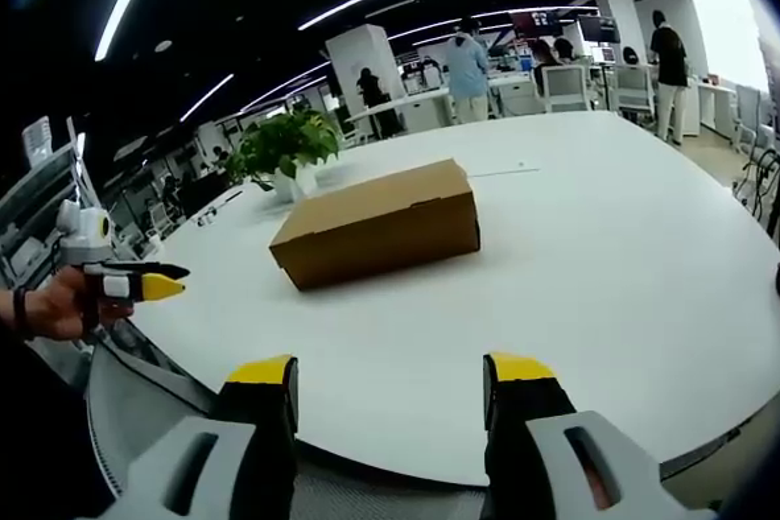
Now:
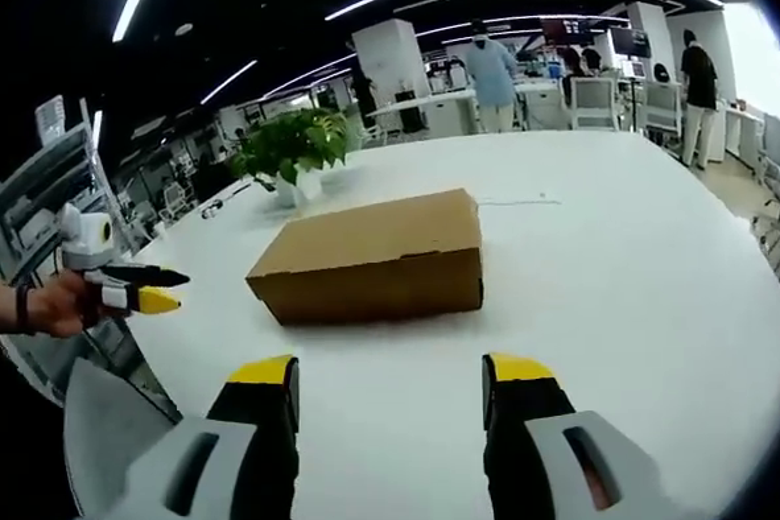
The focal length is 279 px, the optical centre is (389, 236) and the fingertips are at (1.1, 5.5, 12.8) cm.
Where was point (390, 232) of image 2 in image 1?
[395, 193]
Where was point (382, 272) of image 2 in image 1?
[390, 225]
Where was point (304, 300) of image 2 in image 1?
[321, 261]
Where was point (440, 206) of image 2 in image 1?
[434, 172]
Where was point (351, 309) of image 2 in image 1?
[365, 263]
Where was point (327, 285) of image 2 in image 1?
[342, 245]
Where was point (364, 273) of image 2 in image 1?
[376, 228]
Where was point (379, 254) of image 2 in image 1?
[391, 207]
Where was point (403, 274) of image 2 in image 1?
[409, 225]
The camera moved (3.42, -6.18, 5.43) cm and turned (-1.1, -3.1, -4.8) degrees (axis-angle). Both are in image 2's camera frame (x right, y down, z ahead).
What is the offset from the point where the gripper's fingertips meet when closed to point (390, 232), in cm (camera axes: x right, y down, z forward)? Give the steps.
Same point in image 1: (395, 193)
Lens distortion: small
Corrected for the turn = (395, 193) rotated by (1.1, 3.1, 4.8) degrees = (414, 189)
Parallax in y = 189 − 232 = -43 px
Pixels from centre = 189 − 236 = -47 px
Depth = (focal length × move down − pixels from centre × move ahead) ÷ parallax = (279 × (-6.18) − (-47) × 5.43) ÷ (-43) = (-1724.22 − (-255.21)) ÷ (-43) = -1469.01 ÷ (-43) = 34.2 cm
Right of the camera = (x − centre x) × depth ÷ focal length = (390 − 389) × 34.2 ÷ 279 = 0.1 cm
Down from the camera = (y − centre y) × depth ÷ focal length = (232 − 236) × 34.2 ÷ 279 = -0.5 cm
From the fingertips = (right, down, depth) − fingertips = (0.1, -0.5, 34.2) − (1.1, 5.5, 12.8) = (-1.0, -6.0, 21.4) cm
Between the fingers? no
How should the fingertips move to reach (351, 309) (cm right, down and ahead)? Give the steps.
Same point in image 1: (365, 263)
Lens distortion: small
Corrected for the turn = (365, 263) rotated by (1.1, 3.1, 4.8) degrees = (378, 256)
Parallax in y = 256 − 309 = -53 px
Pixels from centre = 256 − 236 = 20 px
Depth = (focal length × move down − pixels from centre × move ahead) ÷ parallax = (279 × (-6.18) − 20 × 5.43) ÷ (-53) = (-1724.22 − 108.6) ÷ (-53) = -1832.82 ÷ (-53) = 34.6 cm
Right of the camera ≈ -4.8 cm
Down from the camera ≈ 9.3 cm
From the fingertips = (right, down, depth) − fingertips = (-4.8, 9.3, 34.6) − (1.1, 5.5, 12.8) = (-5.9, 3.8, 21.8) cm
Between the fingers? no
